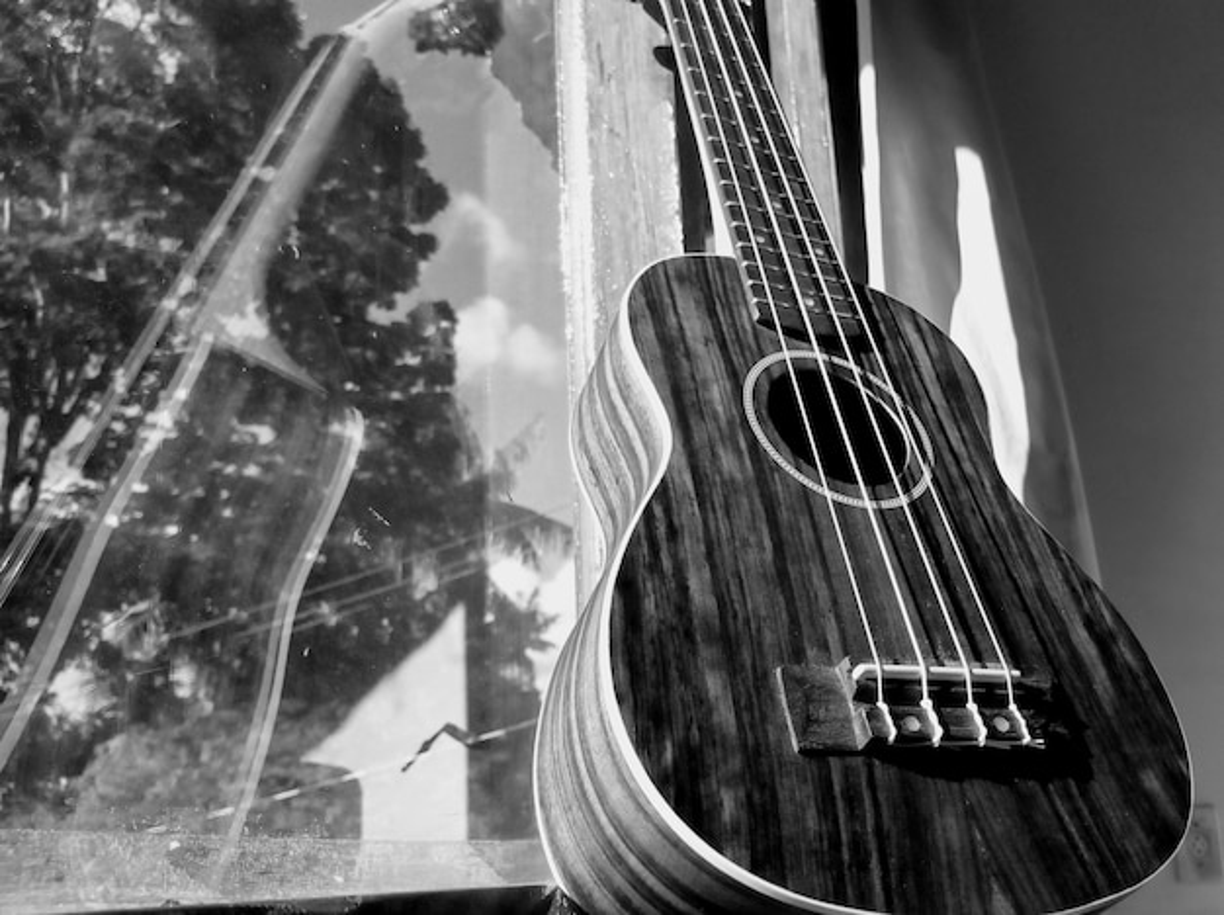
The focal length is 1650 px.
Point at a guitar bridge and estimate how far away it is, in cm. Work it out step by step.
Location: (914, 706)
Endpoints: (783, 702), (1050, 710)
Size in pixels = sqrt((1050 - 783)^2 + (710 - 702)^2) = 267 px
Physical size ≈ 7.3 cm
Distance from the camera = focal length * physical size / size in pixels = 1650 * 7.3 / 267 = 45.1 cm
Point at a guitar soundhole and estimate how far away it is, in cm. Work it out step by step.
Location: (837, 429)
Endpoints: (749, 374), (925, 487)
Size in pixels = sqrt((925 - 749)^2 + (487 - 374)^2) = 209 px
Physical size ≈ 6.7 cm
Distance from the camera = focal length * physical size / size in pixels = 1650 * 6.7 / 209 = 52.9 cm
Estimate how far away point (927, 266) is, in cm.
70.7
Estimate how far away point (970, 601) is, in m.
0.490
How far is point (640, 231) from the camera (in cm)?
64.3
